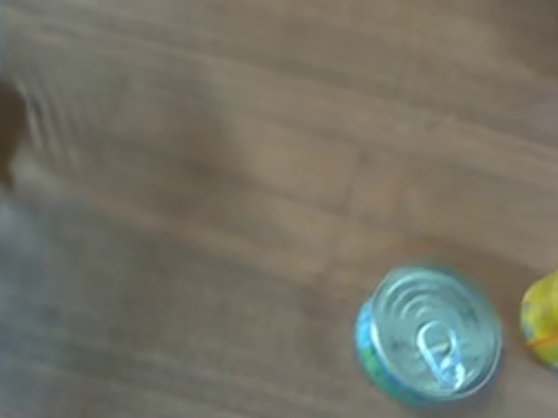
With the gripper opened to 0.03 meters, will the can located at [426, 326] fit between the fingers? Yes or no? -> no
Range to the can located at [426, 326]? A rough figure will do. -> 0.40 meters
